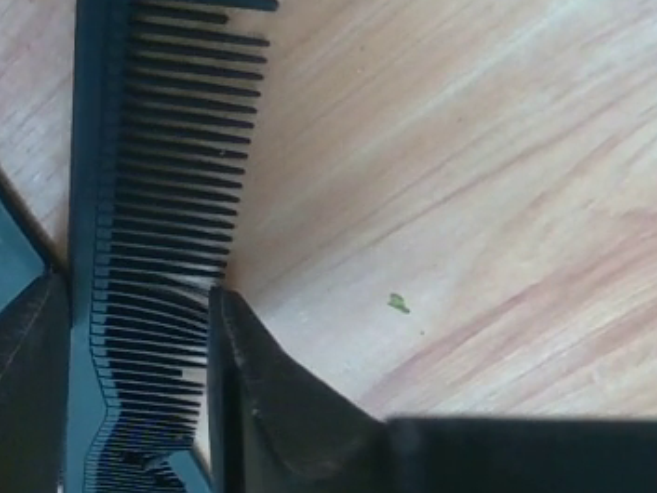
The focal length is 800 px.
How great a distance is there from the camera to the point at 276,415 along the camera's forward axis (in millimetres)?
84

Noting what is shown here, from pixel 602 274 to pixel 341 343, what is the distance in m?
0.046

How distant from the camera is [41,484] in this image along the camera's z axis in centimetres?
10.4

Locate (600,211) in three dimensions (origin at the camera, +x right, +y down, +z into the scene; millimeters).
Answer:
(42, -6, 138)

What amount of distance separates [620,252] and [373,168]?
4.4 cm

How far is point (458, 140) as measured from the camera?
0.129 metres

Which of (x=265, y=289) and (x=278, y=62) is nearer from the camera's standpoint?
(x=278, y=62)

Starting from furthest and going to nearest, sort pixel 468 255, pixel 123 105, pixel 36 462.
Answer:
pixel 468 255 → pixel 123 105 → pixel 36 462

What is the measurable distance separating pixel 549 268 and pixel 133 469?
9.5 centimetres

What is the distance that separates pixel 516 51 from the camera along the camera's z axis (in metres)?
0.121

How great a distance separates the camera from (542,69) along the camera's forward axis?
12.2cm

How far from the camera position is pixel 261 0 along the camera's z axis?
0.114 meters

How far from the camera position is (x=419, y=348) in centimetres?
15.7

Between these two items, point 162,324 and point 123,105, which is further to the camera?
point 162,324

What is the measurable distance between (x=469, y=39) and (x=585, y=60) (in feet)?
0.055

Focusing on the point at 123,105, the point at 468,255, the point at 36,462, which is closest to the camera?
the point at 36,462

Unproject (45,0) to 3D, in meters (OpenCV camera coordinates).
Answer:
(-0.042, -0.037, 0.112)

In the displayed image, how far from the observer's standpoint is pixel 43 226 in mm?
138

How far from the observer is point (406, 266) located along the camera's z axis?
0.145m

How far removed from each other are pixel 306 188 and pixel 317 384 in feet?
0.150

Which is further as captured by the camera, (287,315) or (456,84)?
(287,315)

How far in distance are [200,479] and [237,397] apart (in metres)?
0.092

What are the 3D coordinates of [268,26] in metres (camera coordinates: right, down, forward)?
(-0.009, -0.032, 0.117)
